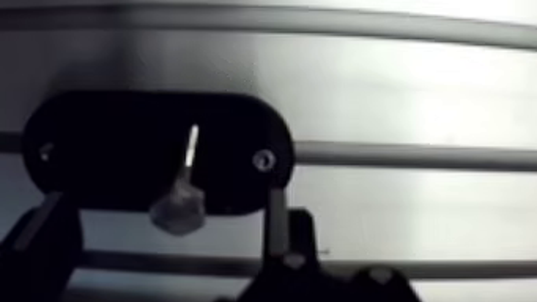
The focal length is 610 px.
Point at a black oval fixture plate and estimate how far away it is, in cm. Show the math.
Position in the image: (104, 137)
Opposite edges: (22, 149), (293, 156)
Apparent size = sqrt((293 - 22)^2 + (156 - 149)^2) = 271 px
Physical size: about 10.3 cm
Distance from the camera = focal length * physical size / apparent size = 610 * 10.3 / 271 = 23.2 cm
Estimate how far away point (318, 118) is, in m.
0.225
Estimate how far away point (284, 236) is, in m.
0.147
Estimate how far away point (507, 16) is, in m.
0.213
